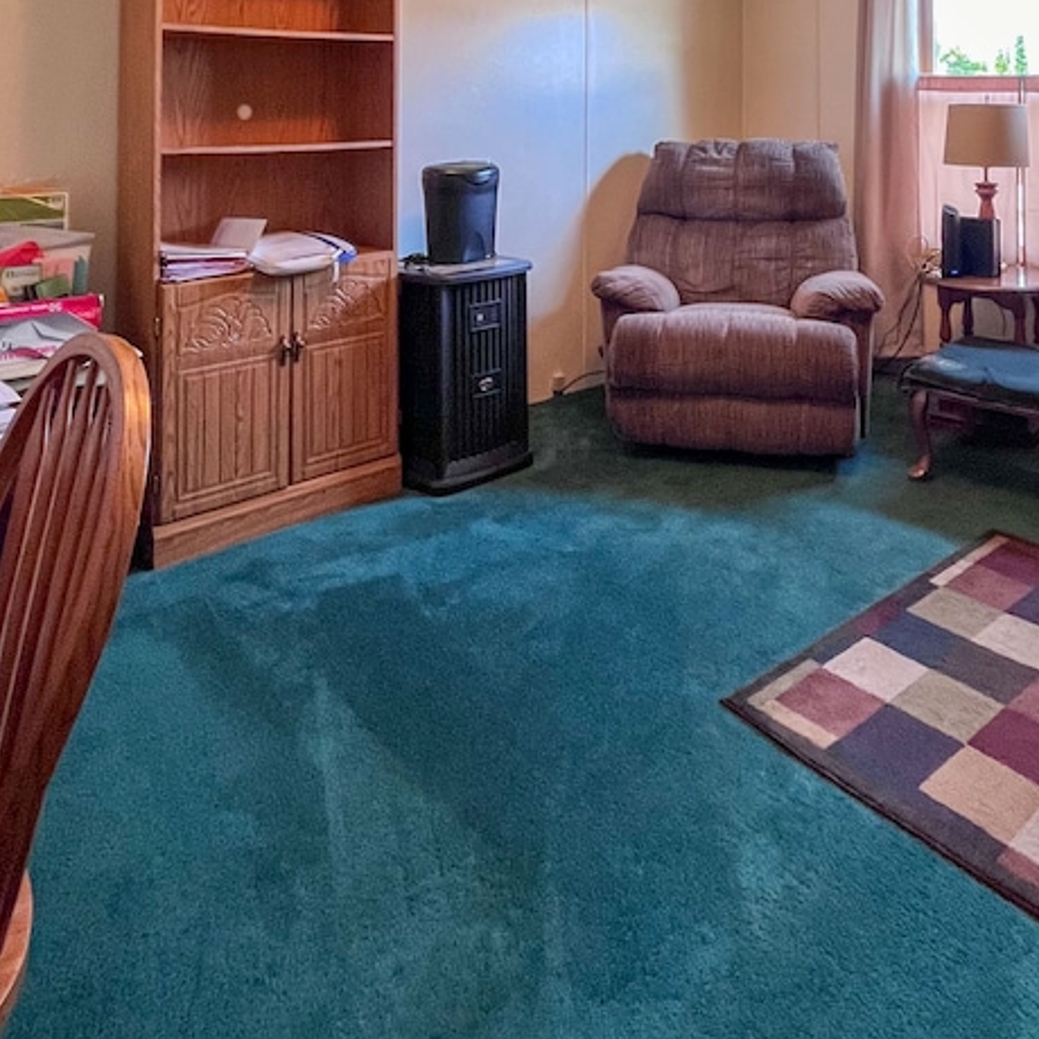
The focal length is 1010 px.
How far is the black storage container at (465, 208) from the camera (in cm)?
337.3
